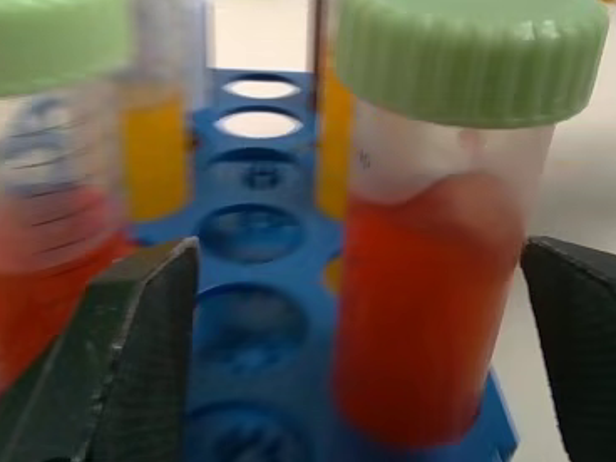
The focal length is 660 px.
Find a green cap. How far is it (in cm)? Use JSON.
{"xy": [451, 42], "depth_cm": 7.3}
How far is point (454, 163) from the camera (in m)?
0.081
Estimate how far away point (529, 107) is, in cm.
7.5
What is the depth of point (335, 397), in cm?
11.8
